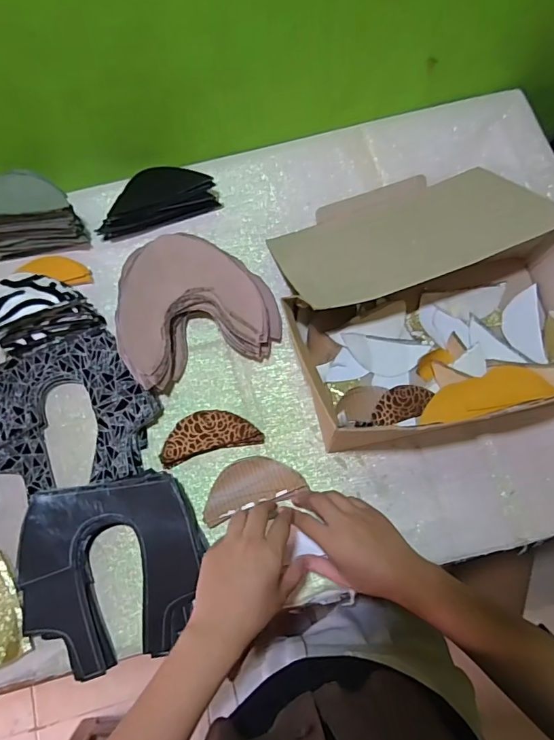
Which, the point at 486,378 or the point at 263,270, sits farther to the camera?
the point at 263,270

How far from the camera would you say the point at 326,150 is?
67.6 centimetres

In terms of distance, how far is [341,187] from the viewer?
0.661 metres

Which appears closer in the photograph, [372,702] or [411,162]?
[372,702]

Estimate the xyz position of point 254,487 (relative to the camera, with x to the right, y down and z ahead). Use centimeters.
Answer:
(-2.6, 13.5, 51.2)

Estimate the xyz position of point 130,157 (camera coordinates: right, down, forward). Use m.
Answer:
(-0.199, -0.283, 0.632)

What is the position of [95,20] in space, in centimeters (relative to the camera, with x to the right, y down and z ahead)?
(-18.6, -35.2, 48.6)

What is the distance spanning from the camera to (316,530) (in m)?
0.438

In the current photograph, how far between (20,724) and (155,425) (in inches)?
39.29

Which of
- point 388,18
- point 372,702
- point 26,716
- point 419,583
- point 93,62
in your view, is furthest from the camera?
point 26,716

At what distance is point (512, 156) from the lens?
2.198 feet

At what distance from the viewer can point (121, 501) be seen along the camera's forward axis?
1.602 ft

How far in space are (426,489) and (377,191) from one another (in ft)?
1.313

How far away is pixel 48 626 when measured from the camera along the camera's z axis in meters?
0.451

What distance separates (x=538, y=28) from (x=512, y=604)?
3.496 ft

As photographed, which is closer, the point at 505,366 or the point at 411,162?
the point at 505,366

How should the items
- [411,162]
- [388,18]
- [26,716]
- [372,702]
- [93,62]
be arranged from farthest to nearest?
[26,716] → [411,162] → [388,18] → [93,62] → [372,702]

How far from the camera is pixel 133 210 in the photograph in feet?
2.010

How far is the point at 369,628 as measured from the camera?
0.501 m

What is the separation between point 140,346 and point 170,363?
40 mm

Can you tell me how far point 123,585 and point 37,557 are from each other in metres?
0.095

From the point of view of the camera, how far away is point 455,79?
26.87 inches

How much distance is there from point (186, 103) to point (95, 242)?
21.1 centimetres
